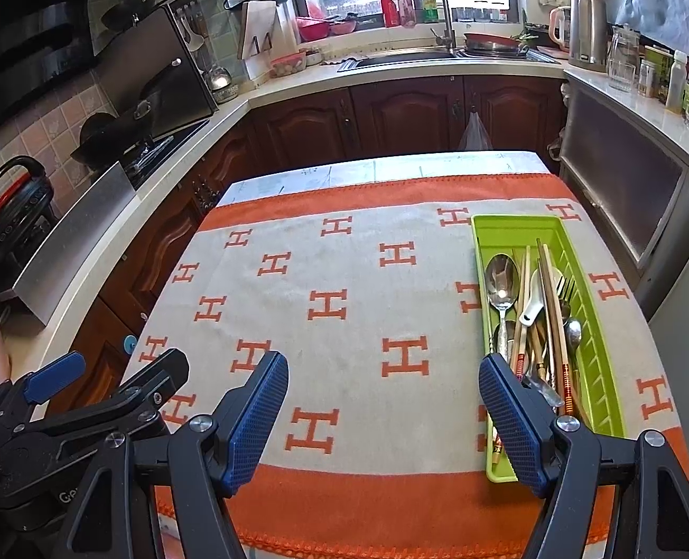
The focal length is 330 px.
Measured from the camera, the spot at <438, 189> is 49.9 cm away.
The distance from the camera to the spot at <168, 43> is 69.9 cm.
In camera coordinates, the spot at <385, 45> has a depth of 121.6 cm.
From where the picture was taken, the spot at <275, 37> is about 112.4 cm away.
